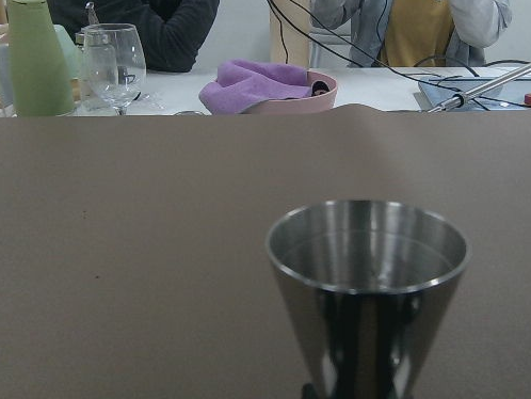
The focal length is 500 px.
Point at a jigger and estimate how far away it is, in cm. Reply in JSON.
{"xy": [368, 271], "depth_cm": 19.6}
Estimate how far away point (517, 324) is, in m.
0.280
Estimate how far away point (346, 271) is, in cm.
19.6
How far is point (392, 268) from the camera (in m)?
0.194
